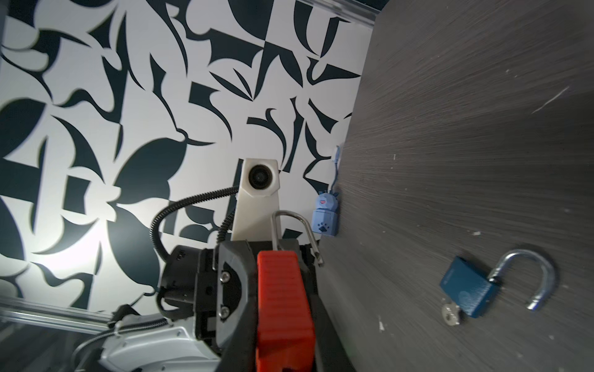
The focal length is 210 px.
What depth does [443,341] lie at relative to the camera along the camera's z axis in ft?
0.69

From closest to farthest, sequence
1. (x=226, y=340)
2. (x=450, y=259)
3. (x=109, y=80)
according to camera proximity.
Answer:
(x=226, y=340)
(x=450, y=259)
(x=109, y=80)

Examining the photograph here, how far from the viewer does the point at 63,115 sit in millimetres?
567

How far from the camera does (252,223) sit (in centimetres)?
18.7

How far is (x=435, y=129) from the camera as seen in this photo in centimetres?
28.2

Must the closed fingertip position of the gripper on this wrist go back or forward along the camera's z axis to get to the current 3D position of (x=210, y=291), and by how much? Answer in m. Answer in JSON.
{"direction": "forward", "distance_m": 0.076}

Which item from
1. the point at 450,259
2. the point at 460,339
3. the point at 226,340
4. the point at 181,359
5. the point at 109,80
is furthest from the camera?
the point at 109,80

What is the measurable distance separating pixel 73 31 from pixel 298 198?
0.75 m

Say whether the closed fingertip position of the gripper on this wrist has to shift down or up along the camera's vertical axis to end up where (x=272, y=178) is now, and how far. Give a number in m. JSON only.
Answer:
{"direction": "up", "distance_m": 0.059}

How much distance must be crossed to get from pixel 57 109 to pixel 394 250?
0.87 m

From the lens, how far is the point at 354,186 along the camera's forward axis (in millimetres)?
473

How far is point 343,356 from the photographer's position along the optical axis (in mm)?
61

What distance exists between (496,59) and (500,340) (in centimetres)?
25.3

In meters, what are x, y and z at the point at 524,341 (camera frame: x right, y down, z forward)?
(0.180, 0.106, 0.154)

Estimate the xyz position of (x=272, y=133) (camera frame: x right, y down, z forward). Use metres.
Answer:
(-0.037, -0.158, 0.642)

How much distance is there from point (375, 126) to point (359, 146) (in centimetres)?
6.2

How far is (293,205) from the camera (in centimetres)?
67.3

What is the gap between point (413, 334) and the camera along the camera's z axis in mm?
244

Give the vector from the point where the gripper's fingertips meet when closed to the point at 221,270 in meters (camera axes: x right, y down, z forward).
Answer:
(-0.045, 0.007, 0.060)

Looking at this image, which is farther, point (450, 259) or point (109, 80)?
point (109, 80)

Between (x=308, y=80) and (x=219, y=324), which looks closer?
(x=219, y=324)

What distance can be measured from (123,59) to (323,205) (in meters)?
0.66

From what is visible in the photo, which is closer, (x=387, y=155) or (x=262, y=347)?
(x=262, y=347)

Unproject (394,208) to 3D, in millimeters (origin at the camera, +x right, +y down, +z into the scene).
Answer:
(174, 31, 328)

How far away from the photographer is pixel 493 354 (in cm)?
16.9

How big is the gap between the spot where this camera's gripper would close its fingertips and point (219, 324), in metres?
0.07

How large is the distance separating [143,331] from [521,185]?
48.4 centimetres
